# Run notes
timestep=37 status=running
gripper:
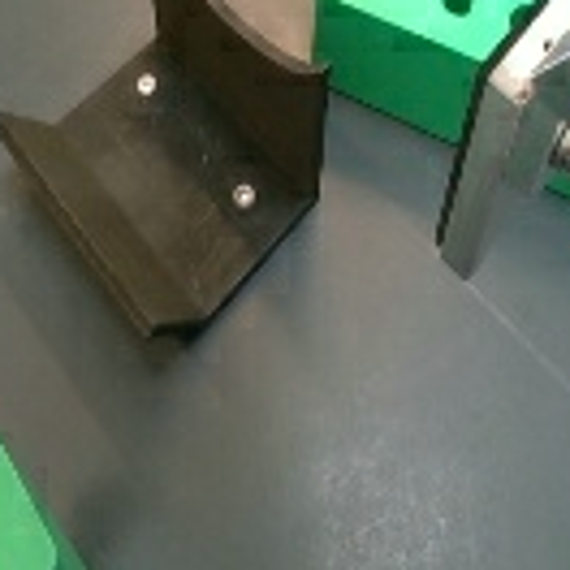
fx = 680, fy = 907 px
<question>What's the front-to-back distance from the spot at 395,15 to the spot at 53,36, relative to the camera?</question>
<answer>55 millimeters.</answer>
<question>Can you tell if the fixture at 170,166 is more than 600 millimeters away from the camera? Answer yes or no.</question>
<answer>No.</answer>
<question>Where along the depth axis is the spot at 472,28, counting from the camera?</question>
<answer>322 millimeters.</answer>
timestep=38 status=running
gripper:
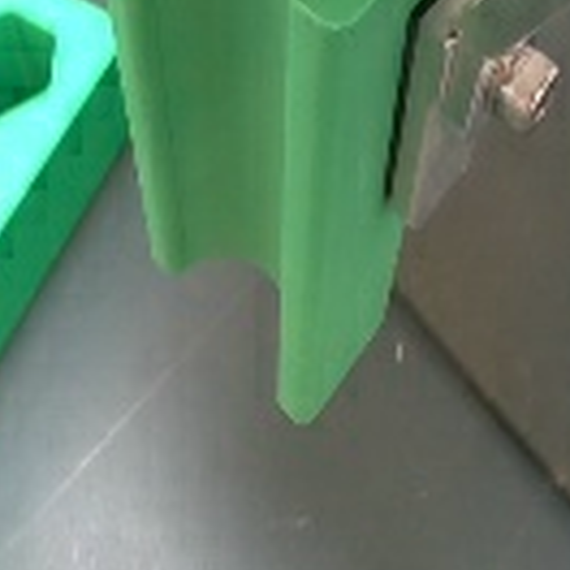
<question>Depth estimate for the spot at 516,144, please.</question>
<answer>287 millimeters.</answer>
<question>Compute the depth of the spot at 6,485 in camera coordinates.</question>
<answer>285 millimeters.</answer>
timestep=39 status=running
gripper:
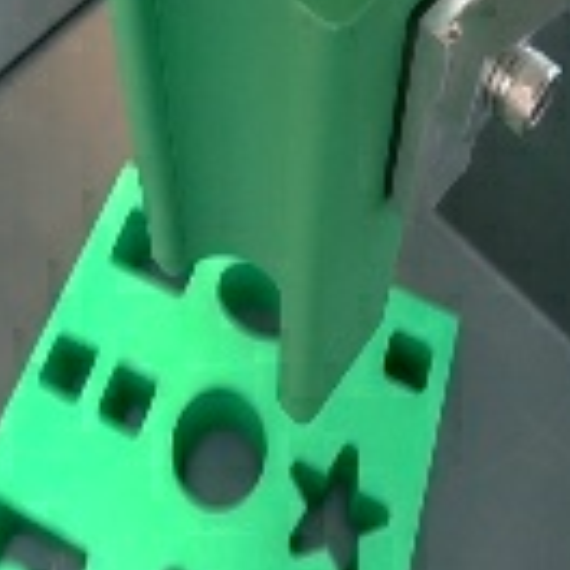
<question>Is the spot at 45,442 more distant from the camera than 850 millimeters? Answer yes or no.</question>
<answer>No.</answer>
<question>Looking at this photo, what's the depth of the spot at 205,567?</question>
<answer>359 millimeters.</answer>
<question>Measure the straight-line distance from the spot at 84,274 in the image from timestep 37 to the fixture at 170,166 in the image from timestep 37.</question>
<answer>58 millimeters.</answer>
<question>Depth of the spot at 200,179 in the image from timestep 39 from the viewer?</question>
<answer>171 millimeters.</answer>
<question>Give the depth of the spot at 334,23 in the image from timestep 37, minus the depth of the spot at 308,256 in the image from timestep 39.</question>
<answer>208 millimeters.</answer>
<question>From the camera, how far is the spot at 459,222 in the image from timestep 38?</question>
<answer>303 millimeters.</answer>
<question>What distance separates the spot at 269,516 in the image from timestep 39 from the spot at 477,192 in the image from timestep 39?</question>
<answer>224 millimeters.</answer>
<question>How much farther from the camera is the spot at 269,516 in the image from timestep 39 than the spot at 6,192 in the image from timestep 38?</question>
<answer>92 millimeters.</answer>
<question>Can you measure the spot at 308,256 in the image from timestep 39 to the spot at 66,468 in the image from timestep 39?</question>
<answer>285 millimeters.</answer>
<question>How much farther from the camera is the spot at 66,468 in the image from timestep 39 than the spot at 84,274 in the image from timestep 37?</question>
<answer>52 millimeters.</answer>
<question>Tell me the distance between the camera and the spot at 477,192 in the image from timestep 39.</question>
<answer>471 millimeters.</answer>
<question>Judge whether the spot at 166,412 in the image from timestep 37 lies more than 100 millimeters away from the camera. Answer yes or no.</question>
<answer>Yes.</answer>
